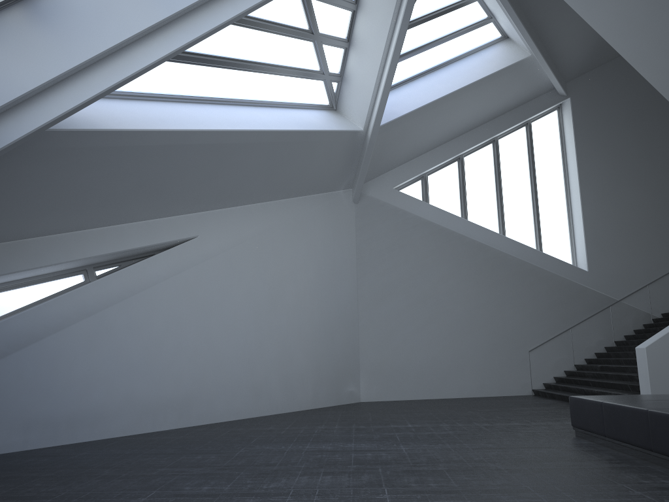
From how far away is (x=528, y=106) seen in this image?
18.8m

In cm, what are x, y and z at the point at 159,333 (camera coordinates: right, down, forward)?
(-315, 147, 1040)

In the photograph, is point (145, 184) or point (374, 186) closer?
point (145, 184)

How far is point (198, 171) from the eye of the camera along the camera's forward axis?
36.2ft

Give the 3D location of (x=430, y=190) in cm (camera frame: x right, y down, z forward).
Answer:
(301, -189, 1811)

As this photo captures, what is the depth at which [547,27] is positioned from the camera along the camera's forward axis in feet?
53.9

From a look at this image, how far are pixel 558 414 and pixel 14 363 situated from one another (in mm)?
9641

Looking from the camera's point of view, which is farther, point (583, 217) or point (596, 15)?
point (583, 217)

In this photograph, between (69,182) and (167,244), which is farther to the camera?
(167,244)

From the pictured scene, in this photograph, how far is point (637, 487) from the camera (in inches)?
204

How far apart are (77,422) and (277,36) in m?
8.20

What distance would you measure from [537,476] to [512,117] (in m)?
14.9

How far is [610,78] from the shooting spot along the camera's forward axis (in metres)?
19.9

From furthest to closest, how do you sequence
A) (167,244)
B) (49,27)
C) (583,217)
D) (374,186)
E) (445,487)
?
(583,217) > (374,186) > (167,244) > (49,27) > (445,487)

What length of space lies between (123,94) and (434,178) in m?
10.7

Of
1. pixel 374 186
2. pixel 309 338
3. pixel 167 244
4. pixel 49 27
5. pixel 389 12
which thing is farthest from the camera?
pixel 374 186

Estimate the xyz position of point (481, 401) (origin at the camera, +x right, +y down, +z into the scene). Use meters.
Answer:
(3.80, 3.90, 15.00)

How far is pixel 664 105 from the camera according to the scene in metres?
20.3

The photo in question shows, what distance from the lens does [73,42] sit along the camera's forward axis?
7559mm

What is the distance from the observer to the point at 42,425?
333 inches

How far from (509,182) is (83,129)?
45.9ft

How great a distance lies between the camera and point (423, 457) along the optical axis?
690 cm

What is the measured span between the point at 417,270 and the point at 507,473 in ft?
36.5
